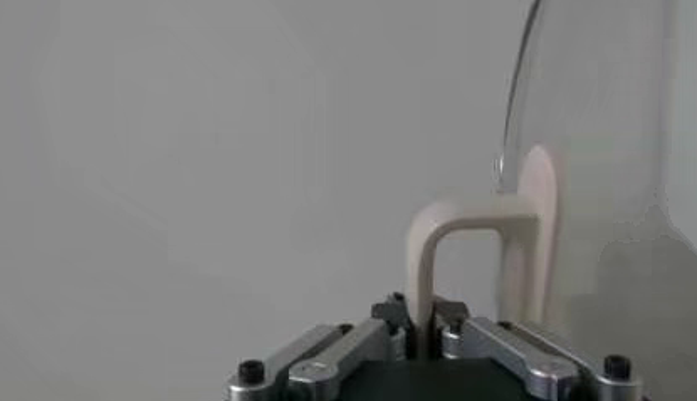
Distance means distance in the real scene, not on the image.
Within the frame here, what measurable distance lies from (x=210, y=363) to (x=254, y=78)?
0.41m

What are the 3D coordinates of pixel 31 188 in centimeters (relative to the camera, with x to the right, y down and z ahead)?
(-38.8, -1.5, 70.2)

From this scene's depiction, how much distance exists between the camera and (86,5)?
0.60 meters

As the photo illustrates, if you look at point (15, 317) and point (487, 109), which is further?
point (15, 317)

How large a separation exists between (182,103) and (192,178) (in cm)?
9.2

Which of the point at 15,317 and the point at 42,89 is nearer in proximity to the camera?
the point at 42,89

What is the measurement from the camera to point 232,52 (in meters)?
0.60

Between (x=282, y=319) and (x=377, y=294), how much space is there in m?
0.13

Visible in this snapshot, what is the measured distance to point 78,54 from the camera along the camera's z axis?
0.62m

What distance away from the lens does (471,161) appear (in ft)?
2.04

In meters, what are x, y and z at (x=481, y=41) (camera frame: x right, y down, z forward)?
(0.140, -0.168, 0.565)

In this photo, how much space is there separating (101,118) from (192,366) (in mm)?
360

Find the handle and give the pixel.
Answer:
(479, 220)

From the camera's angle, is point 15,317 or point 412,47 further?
point 15,317

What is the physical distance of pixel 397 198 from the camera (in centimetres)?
65.2

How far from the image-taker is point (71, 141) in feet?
2.20

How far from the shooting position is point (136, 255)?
2.382 feet

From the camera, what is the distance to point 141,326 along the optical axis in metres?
0.77
